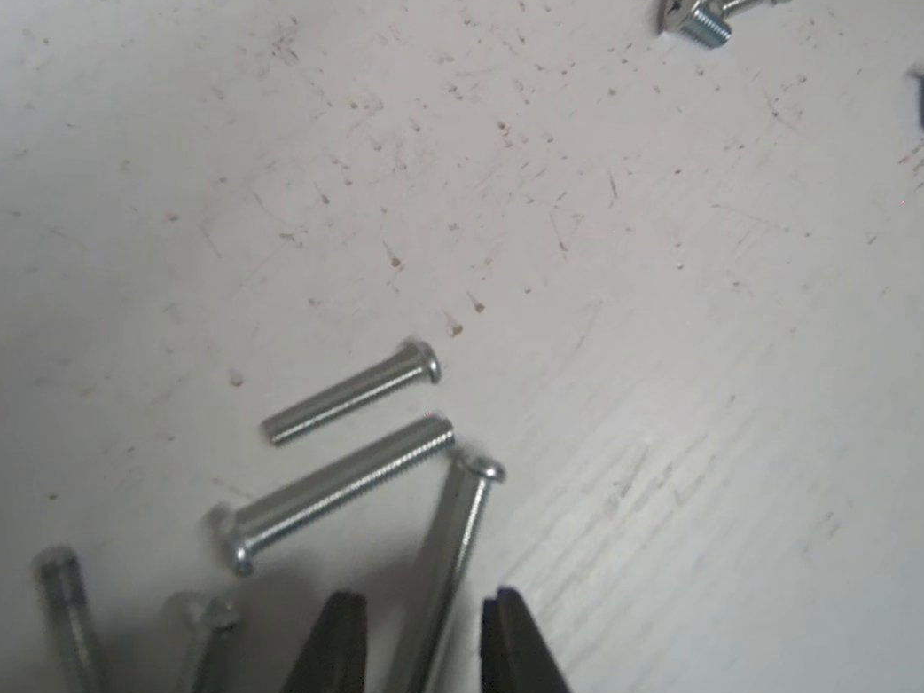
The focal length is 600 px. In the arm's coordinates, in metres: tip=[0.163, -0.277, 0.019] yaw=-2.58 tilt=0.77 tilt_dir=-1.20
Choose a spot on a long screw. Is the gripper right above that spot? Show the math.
Long screw: at (475, 472)
Spot straight below the gripper: (414, 595)
Offset right in the picture: about 0.011 m
Offset up in the picture: about 0.020 m
Picture right, in the arm's axes = (cos(yaw), sin(yaw)) = (cos(-2.58), sin(-2.58)) = (-0.846, -0.533)
Picture up, in the arm's axes = (-sin(yaw), cos(yaw)) = (0.533, -0.846)
Move = offset right * picture right + offset up * picture up = 0.011 * (-0.846, -0.533) + 0.020 * (0.533, -0.846) = (0.001, -0.023) m
New position = tip + move = (0.163, -0.277) + (0.001, -0.023) = (0.164, -0.300) m
Length of the move = sqrt(0.001^2 + (-0.023)^2) = 0.023 m
Lined up (within 0.02 m)? 0.023 >= 0.02, so no
